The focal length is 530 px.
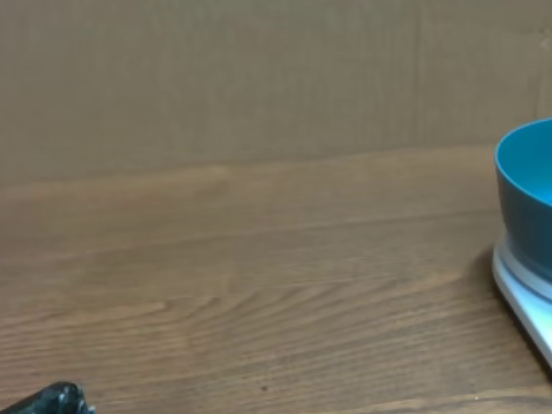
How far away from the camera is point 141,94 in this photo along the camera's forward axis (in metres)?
0.591

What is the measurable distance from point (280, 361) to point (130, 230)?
23.4 cm

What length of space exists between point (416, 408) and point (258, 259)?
7.64 inches

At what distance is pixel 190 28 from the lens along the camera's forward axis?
0.560 metres

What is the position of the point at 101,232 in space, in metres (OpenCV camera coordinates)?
(-0.160, 0.024, 0.514)

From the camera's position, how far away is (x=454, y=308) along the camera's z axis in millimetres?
353

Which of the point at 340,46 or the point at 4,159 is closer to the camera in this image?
the point at 340,46

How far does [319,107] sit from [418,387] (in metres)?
0.370

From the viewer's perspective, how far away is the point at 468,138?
608 mm

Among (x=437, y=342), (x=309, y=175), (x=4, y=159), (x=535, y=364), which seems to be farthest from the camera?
(x=4, y=159)

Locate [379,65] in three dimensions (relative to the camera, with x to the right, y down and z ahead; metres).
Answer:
(0.115, -0.155, 0.574)

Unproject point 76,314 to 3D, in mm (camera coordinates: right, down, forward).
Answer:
(-144, 79, 404)

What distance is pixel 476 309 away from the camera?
0.348 m

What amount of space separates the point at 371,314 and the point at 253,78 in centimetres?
32.0

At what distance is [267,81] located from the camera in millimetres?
583

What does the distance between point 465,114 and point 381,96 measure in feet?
0.339

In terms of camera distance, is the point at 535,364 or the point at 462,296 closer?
the point at 535,364

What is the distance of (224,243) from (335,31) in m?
0.258

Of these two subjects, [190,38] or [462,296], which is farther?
[190,38]

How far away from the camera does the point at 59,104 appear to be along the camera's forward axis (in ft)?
1.956

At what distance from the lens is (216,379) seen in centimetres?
32.7

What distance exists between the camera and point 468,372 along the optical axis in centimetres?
30.0

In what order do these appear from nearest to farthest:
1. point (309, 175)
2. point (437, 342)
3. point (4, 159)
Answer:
point (437, 342)
point (309, 175)
point (4, 159)
